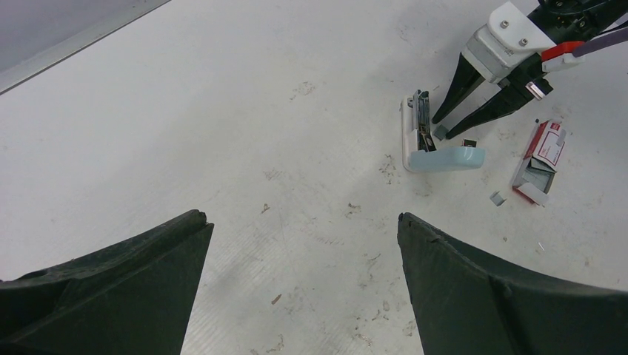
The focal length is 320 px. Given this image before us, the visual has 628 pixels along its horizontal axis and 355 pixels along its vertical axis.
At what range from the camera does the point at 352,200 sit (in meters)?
0.362

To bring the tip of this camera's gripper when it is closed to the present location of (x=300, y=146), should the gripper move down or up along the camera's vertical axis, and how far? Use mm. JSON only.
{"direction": "up", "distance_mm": 58}

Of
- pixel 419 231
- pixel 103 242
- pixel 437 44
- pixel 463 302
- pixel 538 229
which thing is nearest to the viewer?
pixel 463 302

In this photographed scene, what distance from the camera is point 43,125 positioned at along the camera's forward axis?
1.089ft

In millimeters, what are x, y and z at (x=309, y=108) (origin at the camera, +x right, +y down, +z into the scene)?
(-3, -89, 392)

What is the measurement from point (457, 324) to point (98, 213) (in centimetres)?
33.7

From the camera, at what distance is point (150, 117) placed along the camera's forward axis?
354 millimetres

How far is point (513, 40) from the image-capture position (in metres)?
0.245

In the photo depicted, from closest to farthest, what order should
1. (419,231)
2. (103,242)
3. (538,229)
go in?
(419,231), (103,242), (538,229)

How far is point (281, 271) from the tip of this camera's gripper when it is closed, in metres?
0.192

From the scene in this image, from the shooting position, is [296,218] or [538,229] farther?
[538,229]

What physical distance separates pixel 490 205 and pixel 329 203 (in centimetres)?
20.2

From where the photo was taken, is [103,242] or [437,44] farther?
[437,44]

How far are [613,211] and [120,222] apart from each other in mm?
594

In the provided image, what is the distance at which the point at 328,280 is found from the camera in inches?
12.94

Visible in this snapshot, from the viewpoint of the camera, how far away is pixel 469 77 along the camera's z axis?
1.073ft

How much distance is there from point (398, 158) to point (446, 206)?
8.0cm

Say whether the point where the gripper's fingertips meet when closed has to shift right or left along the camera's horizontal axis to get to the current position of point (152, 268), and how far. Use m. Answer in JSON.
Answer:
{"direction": "left", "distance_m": 0.044}

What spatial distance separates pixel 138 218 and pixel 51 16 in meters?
0.259

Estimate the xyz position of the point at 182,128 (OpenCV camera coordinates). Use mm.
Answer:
(-144, -59, 356)

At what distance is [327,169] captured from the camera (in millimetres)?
369

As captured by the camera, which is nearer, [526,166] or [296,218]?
[296,218]

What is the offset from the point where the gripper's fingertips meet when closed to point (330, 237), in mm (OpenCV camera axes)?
(25, 44, 194)

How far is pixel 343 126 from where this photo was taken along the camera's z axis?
0.391 m

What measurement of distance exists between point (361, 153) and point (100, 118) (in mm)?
293

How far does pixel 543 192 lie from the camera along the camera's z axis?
1.308 feet

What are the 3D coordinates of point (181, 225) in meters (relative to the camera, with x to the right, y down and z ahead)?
(-0.049, 0.017, 0.119)
